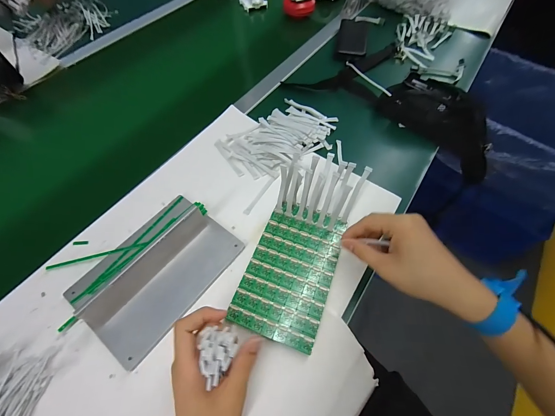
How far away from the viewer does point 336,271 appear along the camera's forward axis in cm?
38.3

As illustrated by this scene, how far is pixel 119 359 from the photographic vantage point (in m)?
0.305

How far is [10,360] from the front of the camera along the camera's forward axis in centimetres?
30.2

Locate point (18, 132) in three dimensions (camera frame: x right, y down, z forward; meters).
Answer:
(-0.570, -0.166, 0.586)

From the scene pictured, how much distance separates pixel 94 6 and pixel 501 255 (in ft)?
5.295

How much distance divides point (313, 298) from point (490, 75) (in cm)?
128.9

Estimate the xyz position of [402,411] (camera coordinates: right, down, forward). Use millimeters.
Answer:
(189, 310, 406)

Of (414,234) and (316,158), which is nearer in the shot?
(414,234)

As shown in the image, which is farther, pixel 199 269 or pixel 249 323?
pixel 199 269

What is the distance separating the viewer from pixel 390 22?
76.2cm

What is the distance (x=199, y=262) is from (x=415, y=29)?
80.7 centimetres

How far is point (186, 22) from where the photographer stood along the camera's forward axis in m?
0.811

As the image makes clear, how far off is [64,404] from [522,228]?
129.7 centimetres

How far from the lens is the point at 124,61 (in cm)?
69.3

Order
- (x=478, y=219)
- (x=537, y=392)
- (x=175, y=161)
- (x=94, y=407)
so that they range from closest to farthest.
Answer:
(x=537, y=392) → (x=94, y=407) → (x=175, y=161) → (x=478, y=219)

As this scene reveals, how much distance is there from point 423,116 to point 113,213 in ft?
1.880

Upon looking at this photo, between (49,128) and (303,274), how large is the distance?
68.6 centimetres

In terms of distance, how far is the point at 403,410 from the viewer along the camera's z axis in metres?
0.406

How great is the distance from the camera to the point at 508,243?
100.5 cm

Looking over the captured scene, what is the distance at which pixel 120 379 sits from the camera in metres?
0.302

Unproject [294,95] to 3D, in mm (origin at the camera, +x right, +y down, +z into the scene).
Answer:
(35, -243, 576)

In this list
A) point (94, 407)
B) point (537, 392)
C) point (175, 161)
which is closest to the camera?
point (537, 392)

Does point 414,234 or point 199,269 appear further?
point 199,269
